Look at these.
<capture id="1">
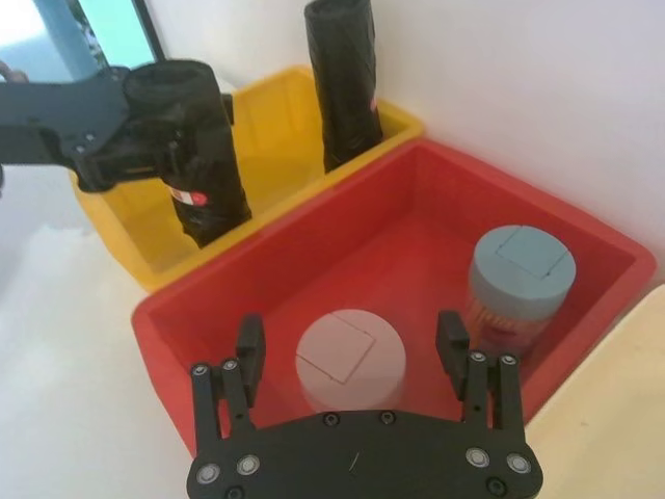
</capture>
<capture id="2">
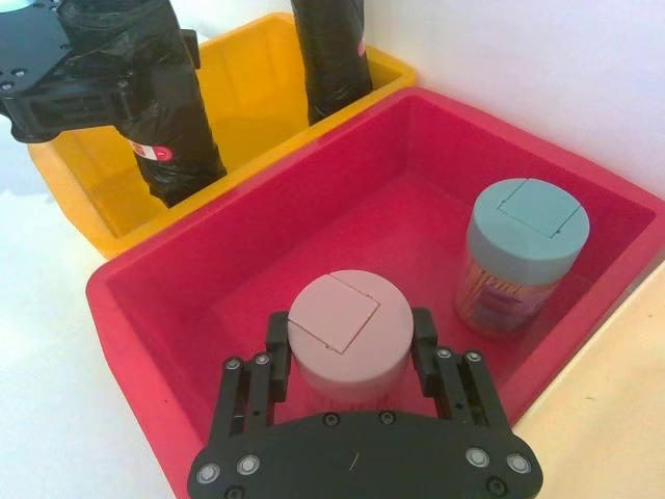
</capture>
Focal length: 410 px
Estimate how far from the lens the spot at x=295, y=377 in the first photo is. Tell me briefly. It's about 26.7 cm away.
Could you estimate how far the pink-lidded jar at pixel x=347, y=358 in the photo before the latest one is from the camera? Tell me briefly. Maybe 17.9 cm.
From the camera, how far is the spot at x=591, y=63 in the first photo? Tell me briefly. Approximately 21.7 cm.
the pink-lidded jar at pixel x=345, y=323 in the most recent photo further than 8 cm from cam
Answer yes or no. yes
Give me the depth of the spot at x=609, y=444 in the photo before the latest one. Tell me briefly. I'd say 22.1 cm.
